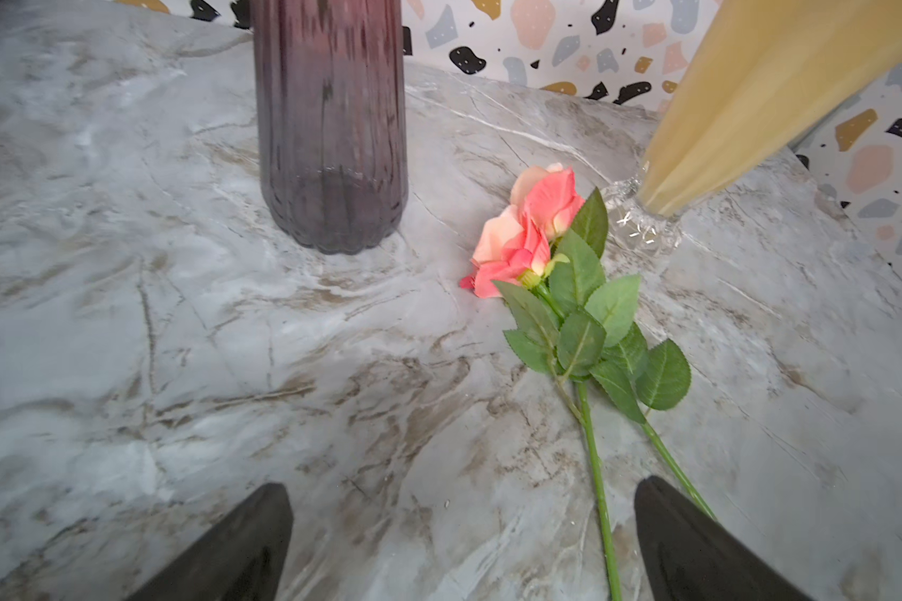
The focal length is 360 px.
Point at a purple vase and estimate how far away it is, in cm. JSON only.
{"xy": [326, 6], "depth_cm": 16.2}
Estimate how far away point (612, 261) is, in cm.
32.9
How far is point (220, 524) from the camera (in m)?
0.08
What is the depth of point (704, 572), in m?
0.07
